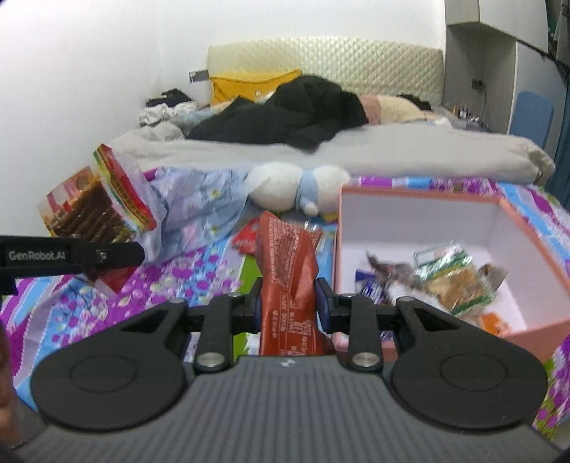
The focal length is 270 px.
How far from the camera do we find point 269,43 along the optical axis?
1629 mm

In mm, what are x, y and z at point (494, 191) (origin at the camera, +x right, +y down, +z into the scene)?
(630, -91, 629)

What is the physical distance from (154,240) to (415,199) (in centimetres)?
45.7

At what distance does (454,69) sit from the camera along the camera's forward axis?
154.6cm

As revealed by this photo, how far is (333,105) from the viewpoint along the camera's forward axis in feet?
2.99

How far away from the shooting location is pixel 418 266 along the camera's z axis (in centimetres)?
40.0

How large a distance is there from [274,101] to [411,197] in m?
0.74

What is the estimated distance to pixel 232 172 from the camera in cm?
61.0

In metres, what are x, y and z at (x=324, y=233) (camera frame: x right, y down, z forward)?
(0.070, 0.025, 0.521)

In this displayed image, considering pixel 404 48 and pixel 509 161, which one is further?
pixel 404 48

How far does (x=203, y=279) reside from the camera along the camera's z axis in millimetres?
443

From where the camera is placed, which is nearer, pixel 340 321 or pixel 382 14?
pixel 340 321

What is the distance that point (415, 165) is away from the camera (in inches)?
26.02

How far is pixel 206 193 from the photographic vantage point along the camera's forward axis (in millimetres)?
563

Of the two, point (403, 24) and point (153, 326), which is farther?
point (403, 24)

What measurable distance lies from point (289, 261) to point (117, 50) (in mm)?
1959

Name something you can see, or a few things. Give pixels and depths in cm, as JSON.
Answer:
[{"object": "yellow pillow", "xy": [249, 84], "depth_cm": 167.3}, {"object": "quilted headboard", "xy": [356, 61], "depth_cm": 163.0}, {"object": "grey duvet", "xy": [392, 150], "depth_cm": 75.4}, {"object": "floral bedspread", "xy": [150, 285], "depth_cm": 40.9}]

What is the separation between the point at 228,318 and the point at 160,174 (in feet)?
2.42
